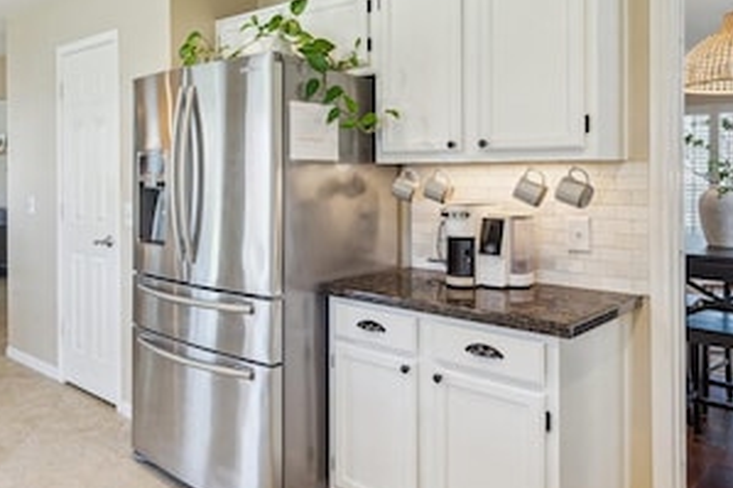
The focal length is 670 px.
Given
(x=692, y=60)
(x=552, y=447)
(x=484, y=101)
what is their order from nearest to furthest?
(x=552, y=447) < (x=484, y=101) < (x=692, y=60)

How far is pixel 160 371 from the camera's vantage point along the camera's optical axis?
2886mm

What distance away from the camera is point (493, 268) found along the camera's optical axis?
267 cm

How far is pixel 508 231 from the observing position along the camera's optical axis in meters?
2.66

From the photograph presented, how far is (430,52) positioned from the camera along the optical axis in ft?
8.81

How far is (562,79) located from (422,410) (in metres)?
1.24

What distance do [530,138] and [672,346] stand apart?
86 centimetres

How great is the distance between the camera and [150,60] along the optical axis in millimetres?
3295

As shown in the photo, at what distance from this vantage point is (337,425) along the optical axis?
269 cm

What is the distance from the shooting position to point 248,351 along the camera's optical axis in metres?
2.56

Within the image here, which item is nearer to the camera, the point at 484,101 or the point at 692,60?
the point at 484,101

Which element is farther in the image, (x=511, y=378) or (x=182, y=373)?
(x=182, y=373)

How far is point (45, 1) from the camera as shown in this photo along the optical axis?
3.99m

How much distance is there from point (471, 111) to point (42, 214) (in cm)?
304

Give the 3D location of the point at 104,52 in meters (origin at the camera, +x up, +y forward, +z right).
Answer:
(1.12, 3.61, -1.53)

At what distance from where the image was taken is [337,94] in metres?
2.66

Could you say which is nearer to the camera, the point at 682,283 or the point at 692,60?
the point at 682,283

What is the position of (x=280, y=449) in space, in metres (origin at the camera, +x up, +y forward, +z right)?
(-0.76, 2.56, -0.34)

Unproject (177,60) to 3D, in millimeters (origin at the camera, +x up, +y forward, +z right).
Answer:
(933, 3206, -959)

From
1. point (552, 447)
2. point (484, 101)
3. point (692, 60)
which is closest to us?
point (552, 447)

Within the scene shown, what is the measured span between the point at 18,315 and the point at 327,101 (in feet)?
10.4

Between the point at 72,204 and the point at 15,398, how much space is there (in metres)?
1.21

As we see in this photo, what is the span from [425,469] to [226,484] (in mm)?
786
